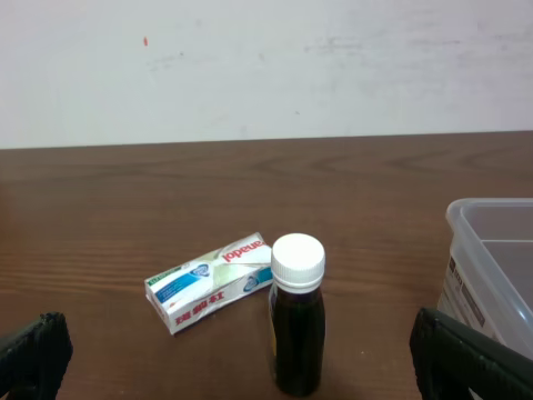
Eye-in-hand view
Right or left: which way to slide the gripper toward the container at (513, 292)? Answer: right
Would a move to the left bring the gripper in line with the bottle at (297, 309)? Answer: No.
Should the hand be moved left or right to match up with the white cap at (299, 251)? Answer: right
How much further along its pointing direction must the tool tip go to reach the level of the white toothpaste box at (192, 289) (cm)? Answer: 15.8
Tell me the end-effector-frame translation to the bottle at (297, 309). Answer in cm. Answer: 3.7 to the right / 7.1 down / 8.4 forward
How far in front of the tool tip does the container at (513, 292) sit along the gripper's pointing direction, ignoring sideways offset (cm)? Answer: 6.9
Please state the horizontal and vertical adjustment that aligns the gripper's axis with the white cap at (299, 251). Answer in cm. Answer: 3.8 to the right / 4.0 down
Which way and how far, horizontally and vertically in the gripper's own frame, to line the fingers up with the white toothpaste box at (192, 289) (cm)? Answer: 3.1 to the left / 11.9 down
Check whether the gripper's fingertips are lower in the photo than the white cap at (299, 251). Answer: Yes.
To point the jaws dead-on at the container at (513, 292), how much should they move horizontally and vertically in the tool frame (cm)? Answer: 14.0 to the right / 4.7 down
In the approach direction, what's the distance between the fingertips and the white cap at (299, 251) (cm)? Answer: 9.5
